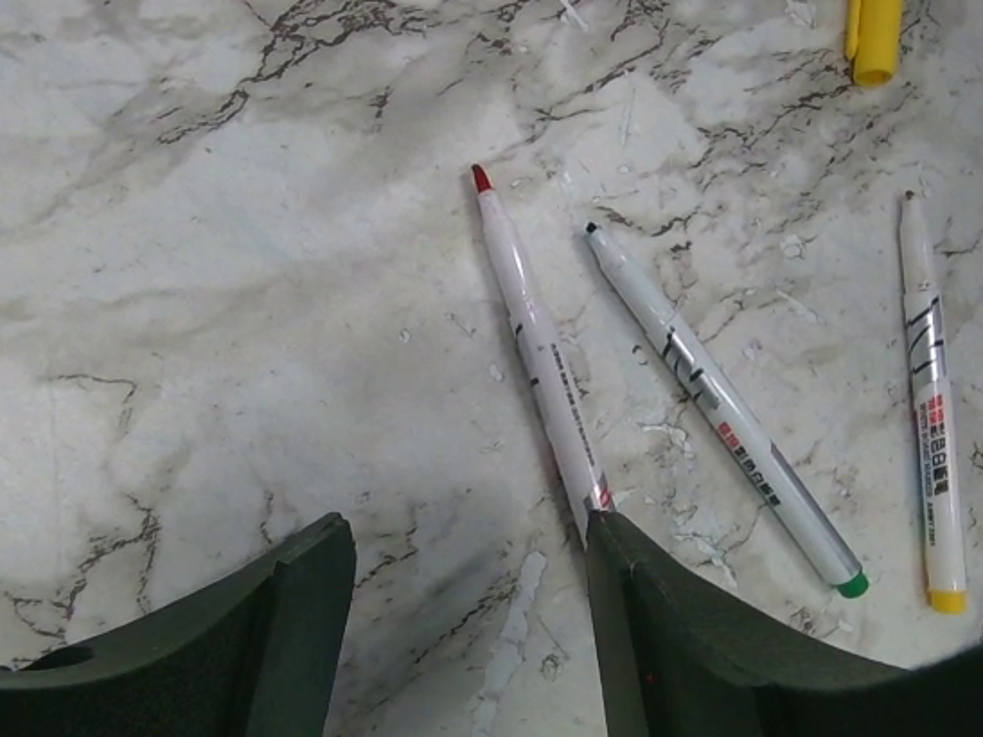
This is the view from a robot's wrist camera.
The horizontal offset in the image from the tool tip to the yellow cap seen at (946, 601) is 0.144 m to the right.
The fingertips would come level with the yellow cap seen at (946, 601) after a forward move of 0.017 m.
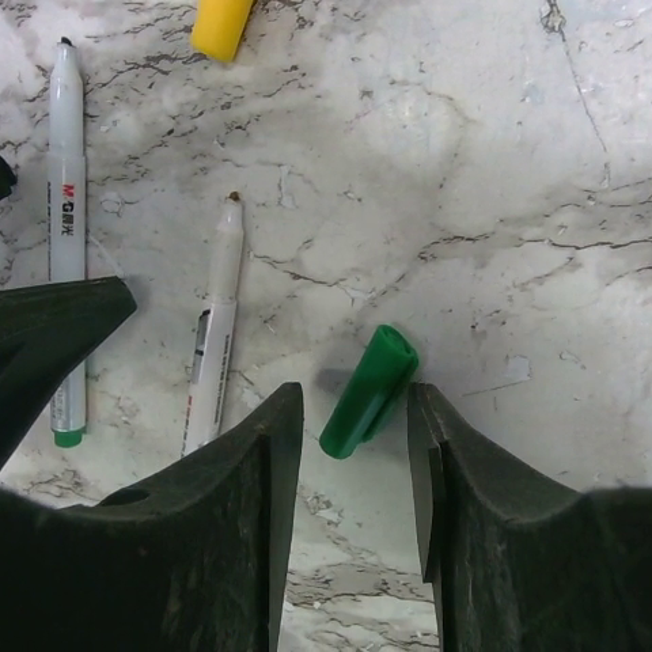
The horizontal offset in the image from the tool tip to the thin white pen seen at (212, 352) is 0.042 m to the left.
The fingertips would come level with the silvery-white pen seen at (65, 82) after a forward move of 0.073 m.
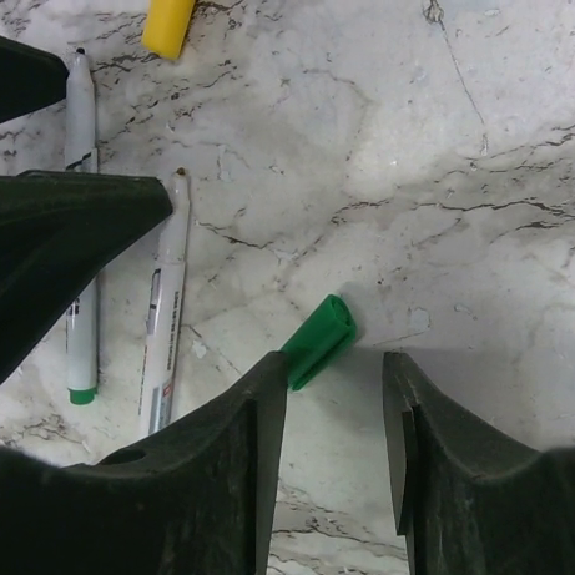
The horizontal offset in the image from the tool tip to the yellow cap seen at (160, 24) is 0.050 m to the left.
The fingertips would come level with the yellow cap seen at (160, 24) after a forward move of 0.073 m.
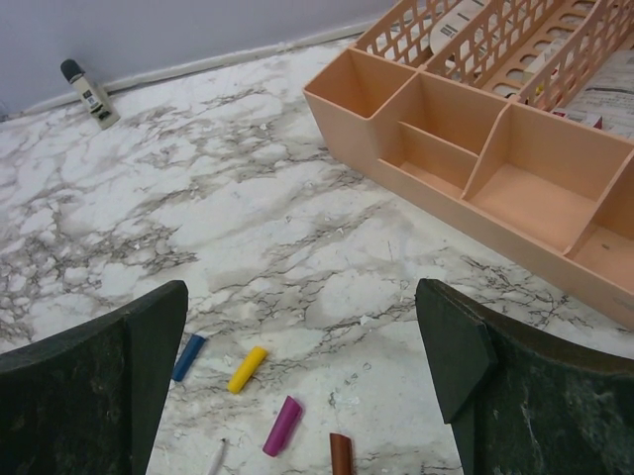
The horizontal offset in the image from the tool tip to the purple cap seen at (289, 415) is 0.015 m to the left.
